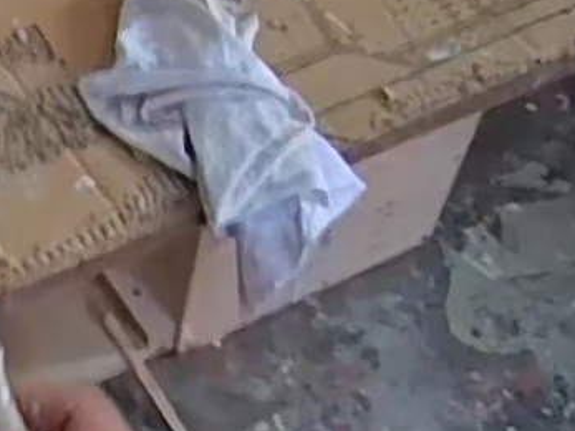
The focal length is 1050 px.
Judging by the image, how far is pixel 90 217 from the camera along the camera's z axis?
1.697 feet

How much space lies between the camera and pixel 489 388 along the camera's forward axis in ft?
3.242

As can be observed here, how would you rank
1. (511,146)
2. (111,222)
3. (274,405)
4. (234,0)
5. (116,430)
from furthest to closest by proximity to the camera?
(511,146), (274,405), (234,0), (111,222), (116,430)

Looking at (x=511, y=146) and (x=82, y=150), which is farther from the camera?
(x=511, y=146)

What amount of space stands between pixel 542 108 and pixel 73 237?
0.867m

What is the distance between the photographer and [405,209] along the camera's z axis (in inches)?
39.62

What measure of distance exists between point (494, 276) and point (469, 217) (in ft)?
0.226

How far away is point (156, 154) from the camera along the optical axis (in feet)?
1.794

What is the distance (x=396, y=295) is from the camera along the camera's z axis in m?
1.049

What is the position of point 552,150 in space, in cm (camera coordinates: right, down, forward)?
(30.2, -7.4, 124.0)

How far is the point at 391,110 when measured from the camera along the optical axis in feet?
1.973

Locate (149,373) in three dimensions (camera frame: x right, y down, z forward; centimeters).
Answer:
(-12.2, 14.1, 92.7)

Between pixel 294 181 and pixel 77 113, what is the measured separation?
124 millimetres

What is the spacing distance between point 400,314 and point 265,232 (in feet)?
1.703

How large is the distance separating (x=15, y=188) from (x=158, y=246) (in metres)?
0.419

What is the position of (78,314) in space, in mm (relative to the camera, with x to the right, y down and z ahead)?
(-185, 87, 922)

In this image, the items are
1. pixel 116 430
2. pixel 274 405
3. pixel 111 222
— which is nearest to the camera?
pixel 116 430

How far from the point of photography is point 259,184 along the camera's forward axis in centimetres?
53.4

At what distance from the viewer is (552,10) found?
0.692 m

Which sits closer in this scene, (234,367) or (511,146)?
(234,367)

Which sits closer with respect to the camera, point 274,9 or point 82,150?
point 82,150

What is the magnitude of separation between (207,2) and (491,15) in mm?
195

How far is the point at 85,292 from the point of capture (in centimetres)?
93.0
